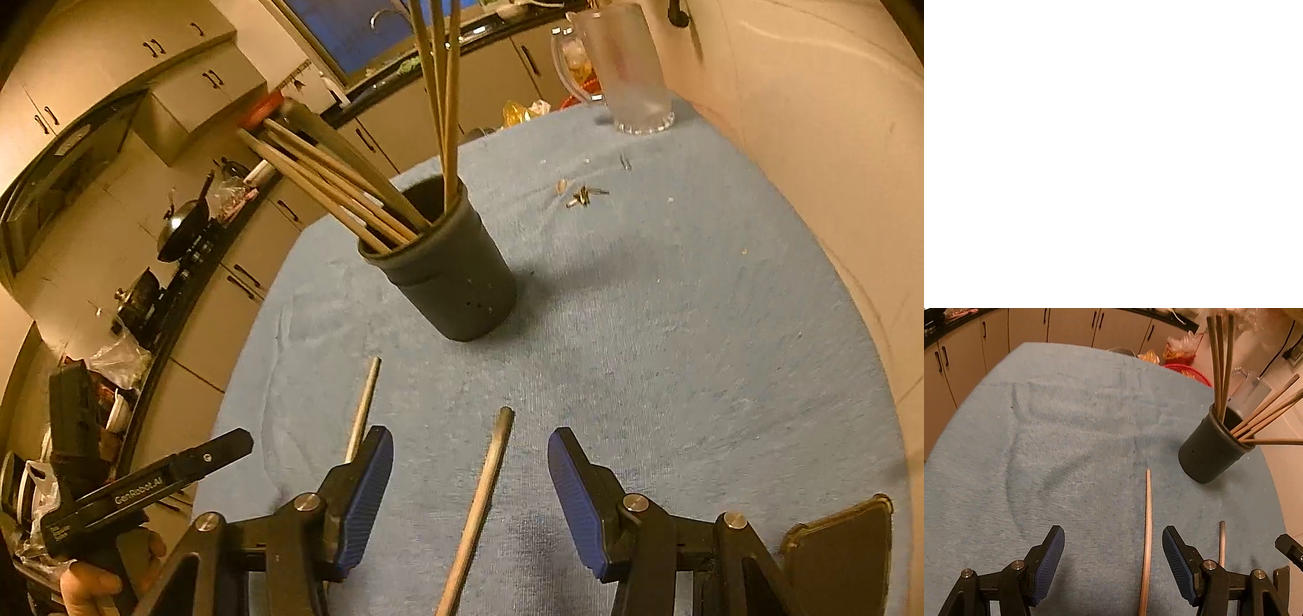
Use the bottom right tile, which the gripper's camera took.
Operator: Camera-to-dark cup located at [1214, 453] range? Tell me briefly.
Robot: Looks like 217 mm.
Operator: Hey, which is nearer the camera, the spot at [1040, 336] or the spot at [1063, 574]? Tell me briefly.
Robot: The spot at [1063, 574], by the look of it.
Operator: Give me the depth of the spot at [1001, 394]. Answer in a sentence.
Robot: It's roughly 262 mm from the lens.
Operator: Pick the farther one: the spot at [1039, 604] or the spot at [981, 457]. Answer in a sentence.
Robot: It would be the spot at [981, 457].
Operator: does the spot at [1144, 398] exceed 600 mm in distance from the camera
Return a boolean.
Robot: false
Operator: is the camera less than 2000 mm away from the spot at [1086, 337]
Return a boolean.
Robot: true
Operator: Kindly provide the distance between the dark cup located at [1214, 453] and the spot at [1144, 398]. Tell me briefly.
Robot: Estimated: 184 mm.
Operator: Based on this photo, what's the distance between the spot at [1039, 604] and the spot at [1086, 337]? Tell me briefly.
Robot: Straight line: 1522 mm.
